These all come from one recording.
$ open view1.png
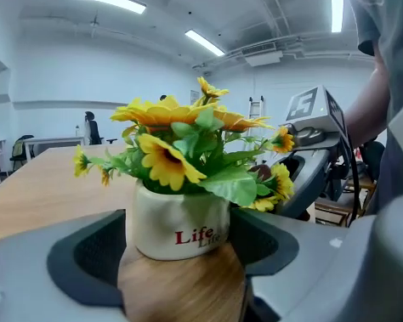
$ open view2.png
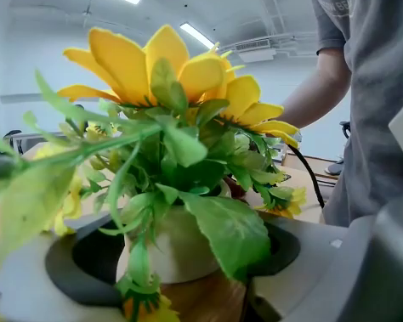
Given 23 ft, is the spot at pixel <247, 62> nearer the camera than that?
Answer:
Yes.
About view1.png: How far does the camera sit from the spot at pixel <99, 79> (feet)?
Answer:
Around 6.3 ft.
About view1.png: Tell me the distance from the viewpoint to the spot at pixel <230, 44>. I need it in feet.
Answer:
Around 9.5 ft.
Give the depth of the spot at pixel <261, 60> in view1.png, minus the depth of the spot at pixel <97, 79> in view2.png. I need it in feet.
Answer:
3.0 ft.
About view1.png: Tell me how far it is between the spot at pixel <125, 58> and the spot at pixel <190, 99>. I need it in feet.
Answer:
Around 7.8 ft.
